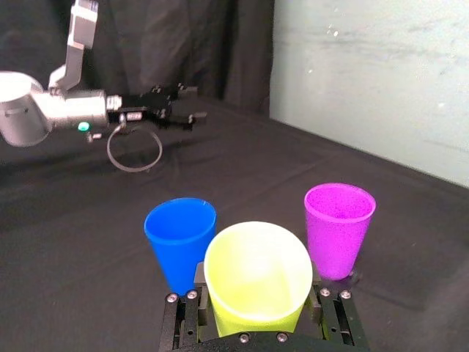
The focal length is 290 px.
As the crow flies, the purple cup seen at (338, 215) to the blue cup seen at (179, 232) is 17 centimetres.
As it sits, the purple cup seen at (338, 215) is 8 centimetres tall.
